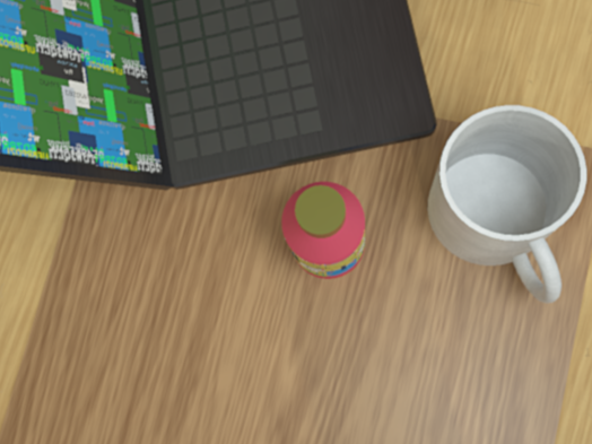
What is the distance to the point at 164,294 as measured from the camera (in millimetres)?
599

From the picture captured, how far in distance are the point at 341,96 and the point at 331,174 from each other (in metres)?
0.06

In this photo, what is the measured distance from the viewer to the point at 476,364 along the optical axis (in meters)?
0.57

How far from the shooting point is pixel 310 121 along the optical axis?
0.60 metres

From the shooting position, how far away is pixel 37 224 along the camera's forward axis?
2.037 ft

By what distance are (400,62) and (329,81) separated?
54 millimetres

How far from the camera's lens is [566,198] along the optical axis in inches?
20.60

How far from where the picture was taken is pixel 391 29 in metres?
0.61

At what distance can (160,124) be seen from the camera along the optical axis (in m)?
0.61

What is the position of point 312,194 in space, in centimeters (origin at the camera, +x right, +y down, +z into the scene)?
(1.0, -1.6, 48.9)

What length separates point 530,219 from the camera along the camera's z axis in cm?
58.5

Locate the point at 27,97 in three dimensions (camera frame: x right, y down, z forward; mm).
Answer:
(-176, -82, 518)

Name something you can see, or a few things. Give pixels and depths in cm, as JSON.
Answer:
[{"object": "bottle", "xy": [324, 229], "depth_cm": 48.5}, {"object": "mug", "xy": [507, 192], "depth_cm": 59.0}]
